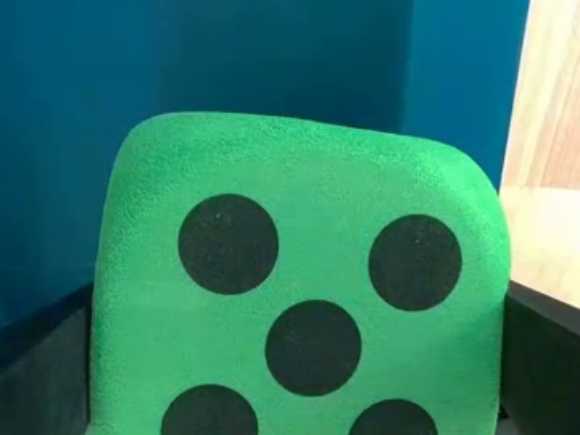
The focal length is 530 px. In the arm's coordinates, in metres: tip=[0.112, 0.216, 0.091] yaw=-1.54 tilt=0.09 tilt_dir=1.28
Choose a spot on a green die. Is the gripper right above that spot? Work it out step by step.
Green die: at (302, 263)
Spot straight below the gripper: (305, 308)
Offset right in the image: about -0.002 m
Offset up in the image: about 0.016 m
Image right, in the arm's axes = (cos(yaw), sin(yaw)) = (cos(-1.54), sin(-1.54)) = (0.031, -1.000)
Image up, in the arm's axes = (-sin(yaw), cos(yaw)) = (1.000, 0.031)
Move = offset right * image right + offset up * image up = -0.002 * (0.031, -1.000) + 0.016 * (1.000, 0.031) = (0.016, 0.002) m
New position = tip + move = (0.112, 0.216) + (0.016, 0.002) = (0.128, 0.218) m
Distance to move = sqrt(0.016^2 + 0.002^2) = 0.016 m
Lined up (within 0.02 m)? 0.016 < 0.02, so yes
